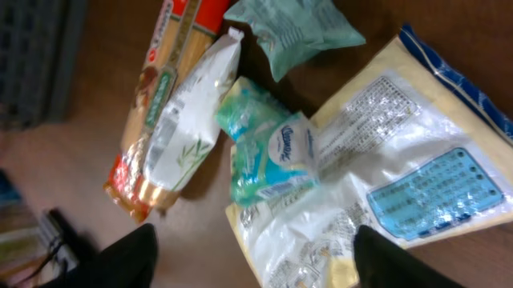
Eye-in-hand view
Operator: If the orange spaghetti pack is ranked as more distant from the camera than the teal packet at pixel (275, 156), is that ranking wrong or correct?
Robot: correct
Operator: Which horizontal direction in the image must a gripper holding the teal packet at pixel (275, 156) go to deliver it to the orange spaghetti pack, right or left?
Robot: left
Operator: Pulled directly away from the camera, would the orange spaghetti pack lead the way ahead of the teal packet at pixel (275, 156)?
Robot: yes
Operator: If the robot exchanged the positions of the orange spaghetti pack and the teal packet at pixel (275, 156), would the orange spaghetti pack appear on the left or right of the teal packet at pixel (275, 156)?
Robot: right
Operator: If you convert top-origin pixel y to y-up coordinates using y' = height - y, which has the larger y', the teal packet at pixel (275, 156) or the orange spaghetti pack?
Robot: the orange spaghetti pack
